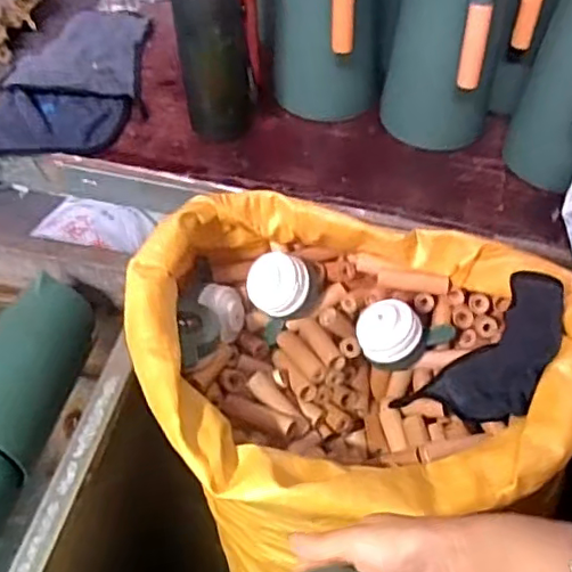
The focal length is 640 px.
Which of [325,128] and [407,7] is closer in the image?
[407,7]

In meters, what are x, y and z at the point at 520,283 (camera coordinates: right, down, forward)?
(0.243, -0.003, 0.647)

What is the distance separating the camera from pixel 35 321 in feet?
2.690

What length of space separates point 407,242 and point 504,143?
0.726ft

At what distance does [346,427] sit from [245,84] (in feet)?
1.358

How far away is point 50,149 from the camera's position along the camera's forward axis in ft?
2.621

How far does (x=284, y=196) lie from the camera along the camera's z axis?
0.724 meters

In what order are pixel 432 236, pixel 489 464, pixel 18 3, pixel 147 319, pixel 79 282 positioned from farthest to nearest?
1. pixel 18 3
2. pixel 79 282
3. pixel 432 236
4. pixel 147 319
5. pixel 489 464

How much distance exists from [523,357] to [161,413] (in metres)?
0.351

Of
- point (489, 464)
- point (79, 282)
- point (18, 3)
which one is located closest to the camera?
point (489, 464)

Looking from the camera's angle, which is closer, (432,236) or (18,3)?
(432,236)

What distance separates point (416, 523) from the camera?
0.377 m

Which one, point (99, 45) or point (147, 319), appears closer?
point (147, 319)

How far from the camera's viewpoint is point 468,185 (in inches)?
29.61

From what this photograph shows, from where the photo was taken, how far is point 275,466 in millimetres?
539

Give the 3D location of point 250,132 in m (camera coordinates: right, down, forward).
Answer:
(-0.040, -0.183, 0.822)

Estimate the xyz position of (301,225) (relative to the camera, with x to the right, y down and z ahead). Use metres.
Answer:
(0.020, -0.066, 0.734)

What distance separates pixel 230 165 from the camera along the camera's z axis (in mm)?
782

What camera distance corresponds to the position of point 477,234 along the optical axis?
70.5 centimetres

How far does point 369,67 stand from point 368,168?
130 millimetres

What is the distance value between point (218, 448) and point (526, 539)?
28.5 cm

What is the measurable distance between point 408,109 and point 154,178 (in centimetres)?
31.0

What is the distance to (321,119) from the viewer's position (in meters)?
0.838
